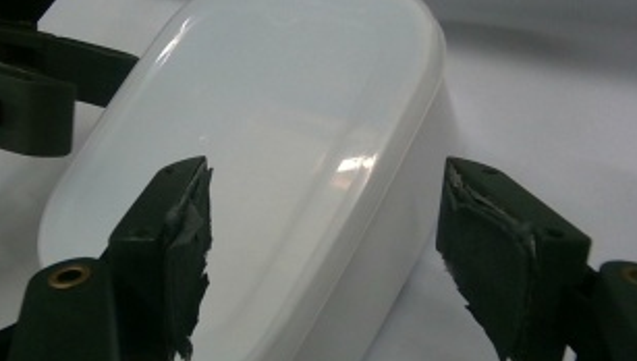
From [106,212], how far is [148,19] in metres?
0.218

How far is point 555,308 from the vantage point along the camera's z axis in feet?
0.240

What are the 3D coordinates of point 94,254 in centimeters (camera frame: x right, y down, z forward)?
(-6.0, 2.0, 11.7)

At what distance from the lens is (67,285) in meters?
0.066

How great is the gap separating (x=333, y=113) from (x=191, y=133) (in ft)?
0.156

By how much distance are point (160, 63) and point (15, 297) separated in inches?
6.94

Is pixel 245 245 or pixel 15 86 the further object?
pixel 15 86

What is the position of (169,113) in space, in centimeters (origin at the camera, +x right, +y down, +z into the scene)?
(-4.9, -2.2, 14.5)

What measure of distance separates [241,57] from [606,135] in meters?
0.118

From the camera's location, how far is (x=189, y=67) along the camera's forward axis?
5.90 inches

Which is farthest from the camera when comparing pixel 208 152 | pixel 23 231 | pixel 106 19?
pixel 106 19

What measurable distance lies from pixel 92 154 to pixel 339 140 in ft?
0.312

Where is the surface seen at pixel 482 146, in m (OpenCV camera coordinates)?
(0.057, -0.012, 0.163)

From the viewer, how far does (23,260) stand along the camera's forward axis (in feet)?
0.830

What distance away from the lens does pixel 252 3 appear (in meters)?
0.149

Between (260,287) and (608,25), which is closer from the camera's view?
(260,287)

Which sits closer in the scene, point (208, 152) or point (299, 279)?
point (299, 279)

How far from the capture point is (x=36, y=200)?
272 millimetres

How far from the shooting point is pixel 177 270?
7.6cm

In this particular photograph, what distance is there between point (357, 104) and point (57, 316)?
79 mm

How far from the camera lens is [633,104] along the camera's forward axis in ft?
0.483

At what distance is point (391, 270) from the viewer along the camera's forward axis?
0.484 ft

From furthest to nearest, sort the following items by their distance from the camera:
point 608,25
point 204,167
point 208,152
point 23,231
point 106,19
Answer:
point 106,19
point 23,231
point 608,25
point 208,152
point 204,167
